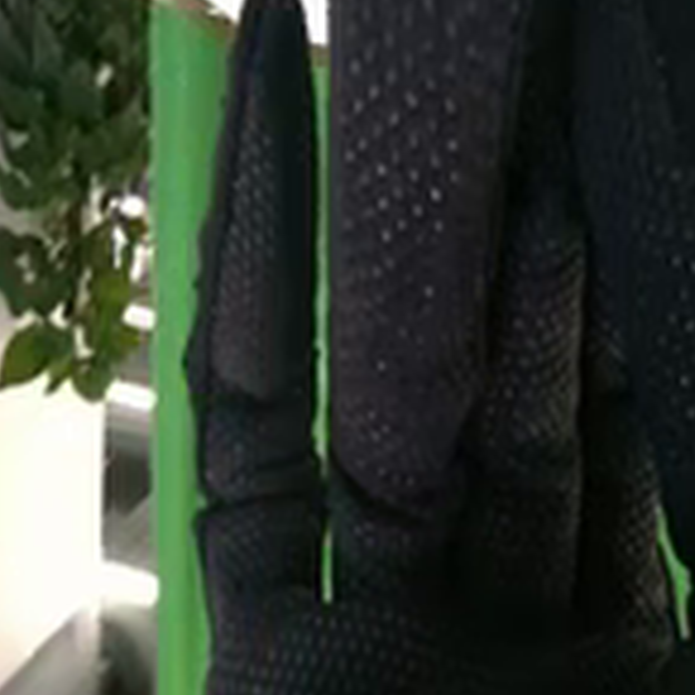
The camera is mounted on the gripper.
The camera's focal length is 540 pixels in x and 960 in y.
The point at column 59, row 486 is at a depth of 3383 millimetres.
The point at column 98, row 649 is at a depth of 3853 millimetres.
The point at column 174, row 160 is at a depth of 1284 millimetres.
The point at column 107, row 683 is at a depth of 3886 millimetres.
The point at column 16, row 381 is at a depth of 2849 millimetres.
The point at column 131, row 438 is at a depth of 3765 millimetres.
